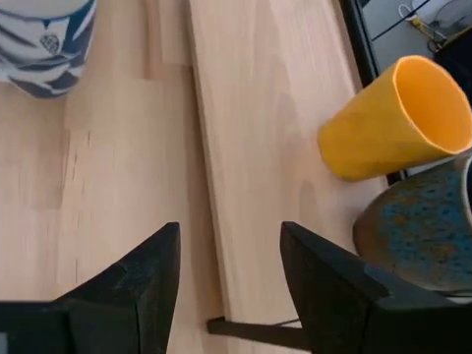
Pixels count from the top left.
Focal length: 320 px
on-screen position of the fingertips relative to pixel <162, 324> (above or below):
above
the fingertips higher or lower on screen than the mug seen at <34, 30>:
lower
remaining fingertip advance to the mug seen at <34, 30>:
0.122 m
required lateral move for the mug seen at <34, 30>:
left
